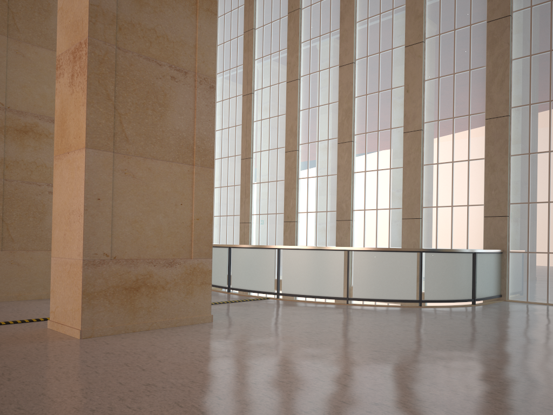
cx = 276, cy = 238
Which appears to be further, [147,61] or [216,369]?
[147,61]

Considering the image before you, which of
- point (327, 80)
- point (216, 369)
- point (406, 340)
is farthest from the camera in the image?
point (327, 80)

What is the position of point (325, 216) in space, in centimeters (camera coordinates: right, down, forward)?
(231, -105, 2229)

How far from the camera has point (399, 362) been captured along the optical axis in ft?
24.6

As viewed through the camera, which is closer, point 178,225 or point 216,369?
point 216,369

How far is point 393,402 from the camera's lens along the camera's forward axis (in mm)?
5539

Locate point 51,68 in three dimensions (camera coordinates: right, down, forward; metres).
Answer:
(-6.96, -5.26, 14.79)

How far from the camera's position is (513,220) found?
16581 millimetres

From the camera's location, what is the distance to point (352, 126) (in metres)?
21.2

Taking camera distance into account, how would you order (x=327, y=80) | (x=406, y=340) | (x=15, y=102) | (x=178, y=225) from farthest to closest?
(x=327, y=80) → (x=15, y=102) → (x=178, y=225) → (x=406, y=340)

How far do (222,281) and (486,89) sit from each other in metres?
11.8

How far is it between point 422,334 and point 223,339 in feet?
13.5

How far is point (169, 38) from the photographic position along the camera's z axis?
33.3 feet

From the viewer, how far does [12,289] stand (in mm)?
14002

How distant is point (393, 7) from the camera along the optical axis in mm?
20028

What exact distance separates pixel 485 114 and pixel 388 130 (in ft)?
13.3

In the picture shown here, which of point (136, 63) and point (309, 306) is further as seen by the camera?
point (309, 306)

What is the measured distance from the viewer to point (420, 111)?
18.9 meters

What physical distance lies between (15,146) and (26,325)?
648 centimetres

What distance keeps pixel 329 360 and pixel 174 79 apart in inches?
264

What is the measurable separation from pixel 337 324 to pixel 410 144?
10.8 metres

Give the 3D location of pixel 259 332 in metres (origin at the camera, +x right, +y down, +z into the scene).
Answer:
(-0.35, 1.92, 9.83)

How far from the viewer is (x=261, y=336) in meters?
9.32
